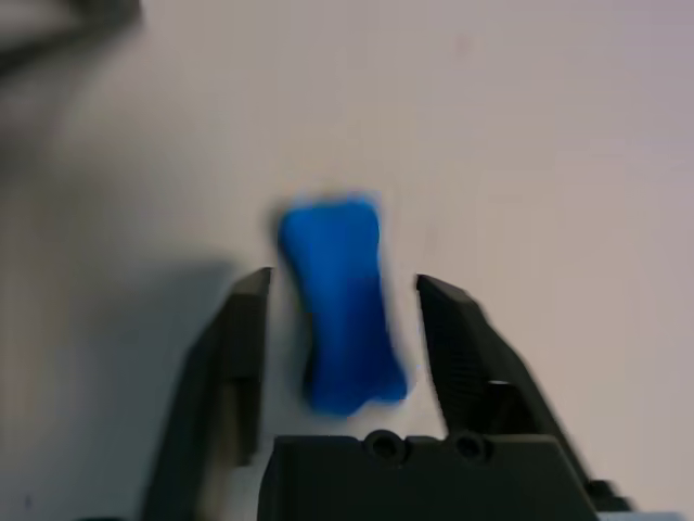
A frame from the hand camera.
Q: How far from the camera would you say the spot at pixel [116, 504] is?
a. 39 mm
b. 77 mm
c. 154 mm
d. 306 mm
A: c
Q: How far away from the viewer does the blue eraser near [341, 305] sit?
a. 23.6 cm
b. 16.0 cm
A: b
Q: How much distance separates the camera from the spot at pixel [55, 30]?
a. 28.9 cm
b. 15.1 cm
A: b
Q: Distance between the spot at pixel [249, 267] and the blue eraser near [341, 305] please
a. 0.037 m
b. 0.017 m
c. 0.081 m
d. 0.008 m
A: a
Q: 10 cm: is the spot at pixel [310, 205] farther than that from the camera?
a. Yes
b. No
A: a
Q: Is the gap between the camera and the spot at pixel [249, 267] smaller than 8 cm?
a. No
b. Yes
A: a
